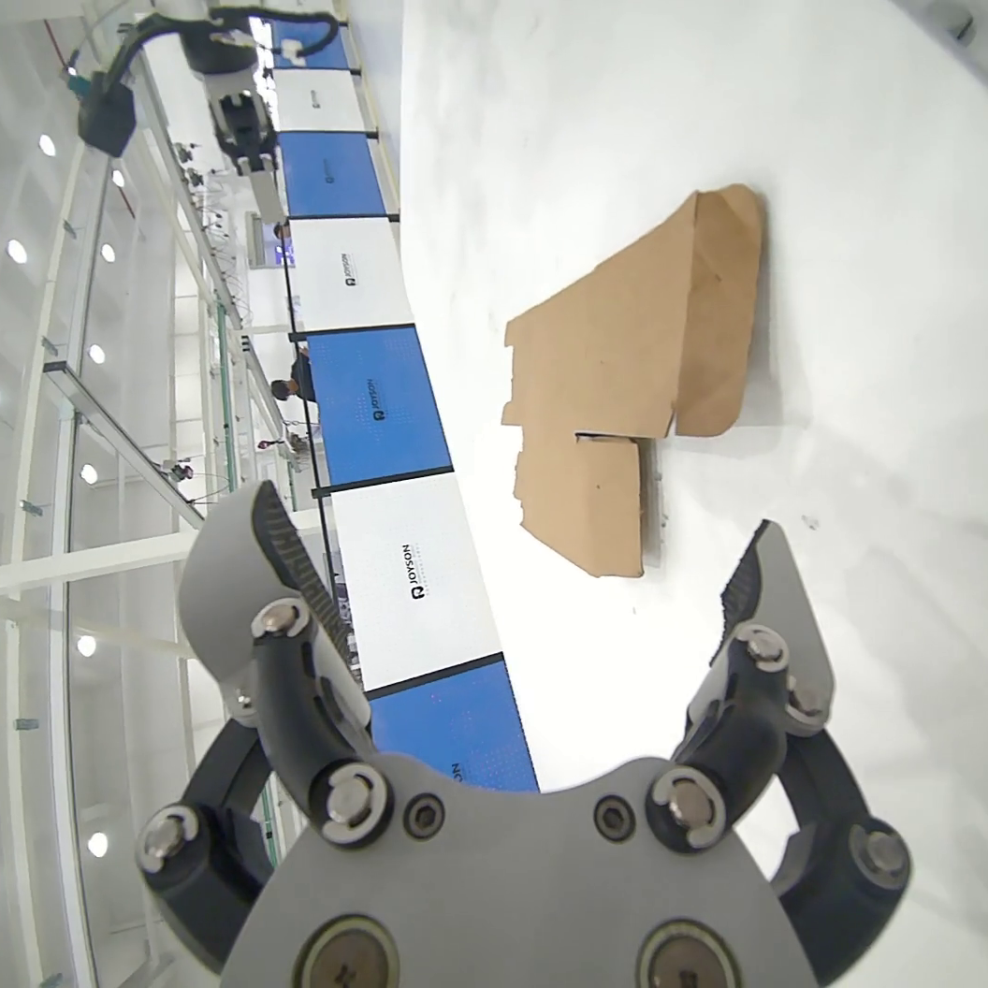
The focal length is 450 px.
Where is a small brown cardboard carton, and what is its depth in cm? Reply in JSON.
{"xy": [644, 344], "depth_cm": 17.0}
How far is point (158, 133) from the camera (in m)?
4.79
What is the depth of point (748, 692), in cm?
7.8
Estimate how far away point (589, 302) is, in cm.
21.5
